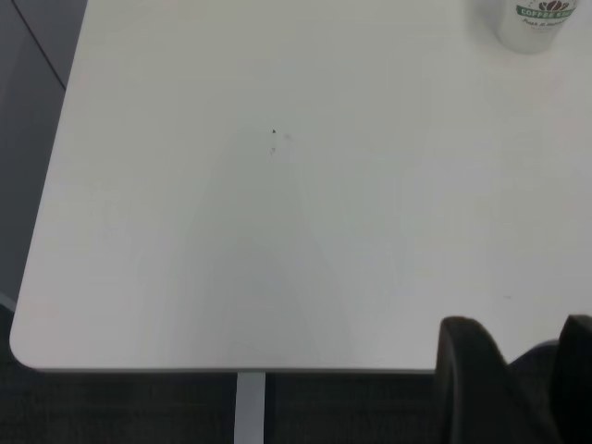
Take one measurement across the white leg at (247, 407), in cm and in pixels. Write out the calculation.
Physical size: about 6.3 cm
Endpoints: (235, 407), (263, 408)
Size in pixels = sqrt((263 - 235)^2 + (408 - 407)^2) = 28 px
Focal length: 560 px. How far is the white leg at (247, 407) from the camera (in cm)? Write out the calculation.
Distance from the camera = focal length * physical size / size in pixels = 560 * 6.3 / 28 = 126.0 cm
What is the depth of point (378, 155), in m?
0.546
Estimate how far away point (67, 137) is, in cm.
56.3
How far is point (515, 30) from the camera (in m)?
0.573
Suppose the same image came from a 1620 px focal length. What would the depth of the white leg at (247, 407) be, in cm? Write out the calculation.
Distance from the camera = focal length * physical size / size in pixels = 1620 * 6.3 / 28 = 364.5 cm
